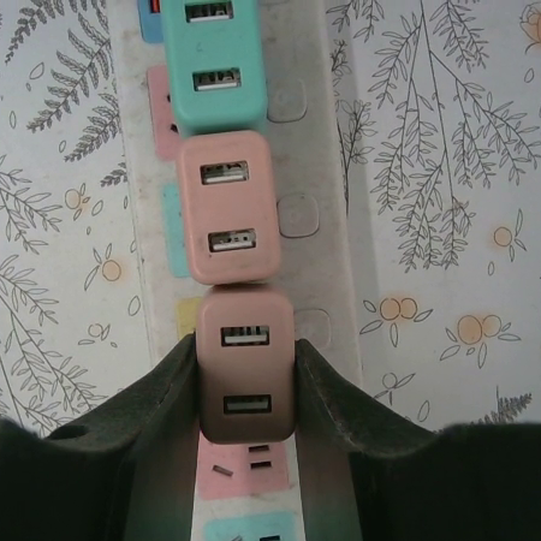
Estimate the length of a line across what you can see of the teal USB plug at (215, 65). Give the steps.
Real size ≈ 2.4 cm
Edge pixels: (169, 70), (262, 61)
Size in pixels = √((262 − 169)² + (70 − 61)²) = 93 px
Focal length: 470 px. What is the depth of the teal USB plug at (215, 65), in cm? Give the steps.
Distance from the camera = focal length × real size ÷ size in pixels = 470 × 2.4 ÷ 93 = 12.1 cm
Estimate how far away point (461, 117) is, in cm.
20.2
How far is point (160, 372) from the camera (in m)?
0.110
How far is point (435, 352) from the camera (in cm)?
20.8
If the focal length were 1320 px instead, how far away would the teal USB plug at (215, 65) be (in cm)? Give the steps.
Distance from the camera = focal length × real size ÷ size in pixels = 1320 × 2.4 ÷ 93 = 34.1 cm
